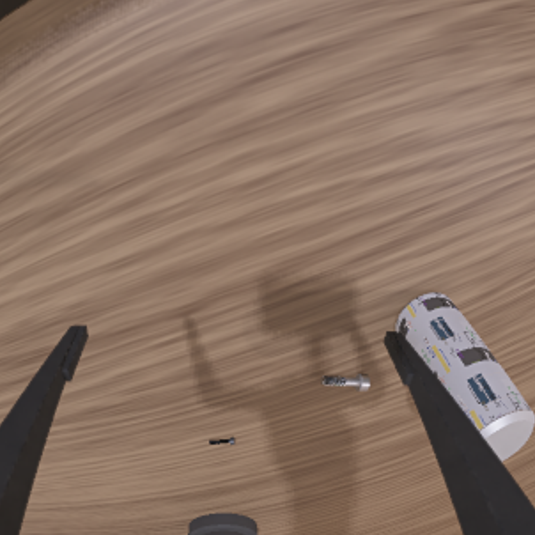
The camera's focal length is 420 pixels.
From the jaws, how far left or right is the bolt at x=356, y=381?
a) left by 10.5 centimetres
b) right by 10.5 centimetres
b
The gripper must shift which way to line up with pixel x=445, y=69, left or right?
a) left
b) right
b
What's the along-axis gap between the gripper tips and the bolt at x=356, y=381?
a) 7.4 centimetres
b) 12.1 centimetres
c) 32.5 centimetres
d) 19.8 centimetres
b
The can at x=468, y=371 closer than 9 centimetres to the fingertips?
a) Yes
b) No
b
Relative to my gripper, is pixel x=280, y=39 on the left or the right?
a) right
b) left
a
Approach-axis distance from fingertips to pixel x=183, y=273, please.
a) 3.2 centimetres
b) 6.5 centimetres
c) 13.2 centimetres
c
